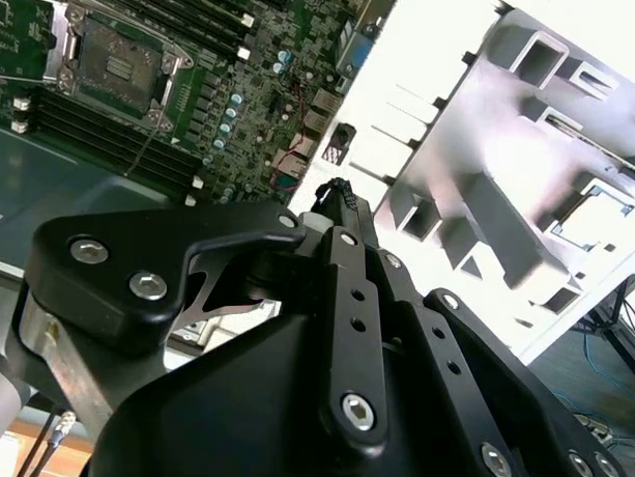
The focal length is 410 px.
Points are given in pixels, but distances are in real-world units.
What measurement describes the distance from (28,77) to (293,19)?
0.217 metres

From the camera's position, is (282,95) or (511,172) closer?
(282,95)

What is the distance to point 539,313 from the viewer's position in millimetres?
459

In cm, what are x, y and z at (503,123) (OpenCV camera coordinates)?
(15.7, -9.7, 34.4)

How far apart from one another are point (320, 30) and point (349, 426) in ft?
0.976

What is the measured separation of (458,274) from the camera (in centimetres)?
43.5

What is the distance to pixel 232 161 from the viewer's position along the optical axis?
13.94 inches

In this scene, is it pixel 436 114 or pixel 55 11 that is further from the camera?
pixel 436 114

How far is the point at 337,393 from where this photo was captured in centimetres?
6.7

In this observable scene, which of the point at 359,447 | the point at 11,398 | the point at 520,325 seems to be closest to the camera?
the point at 359,447

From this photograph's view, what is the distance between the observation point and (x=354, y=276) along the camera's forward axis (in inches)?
4.07

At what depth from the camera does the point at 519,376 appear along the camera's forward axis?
9.8 cm

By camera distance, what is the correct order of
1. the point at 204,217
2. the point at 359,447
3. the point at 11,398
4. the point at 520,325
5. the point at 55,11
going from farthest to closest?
the point at 520,325 → the point at 11,398 → the point at 55,11 → the point at 204,217 → the point at 359,447

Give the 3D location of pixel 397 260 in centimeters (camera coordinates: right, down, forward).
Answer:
(2.5, 0.7, 13.0)

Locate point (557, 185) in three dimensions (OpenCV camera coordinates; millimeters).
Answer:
(219, -49, 372)

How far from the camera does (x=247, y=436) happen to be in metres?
0.061

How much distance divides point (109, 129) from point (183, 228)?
29.9 centimetres

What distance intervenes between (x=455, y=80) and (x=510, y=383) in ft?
0.962

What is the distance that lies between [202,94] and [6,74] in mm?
158

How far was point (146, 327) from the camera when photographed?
70mm

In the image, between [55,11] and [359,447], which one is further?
[55,11]

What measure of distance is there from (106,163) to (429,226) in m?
0.288

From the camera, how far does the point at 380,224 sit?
0.402 m
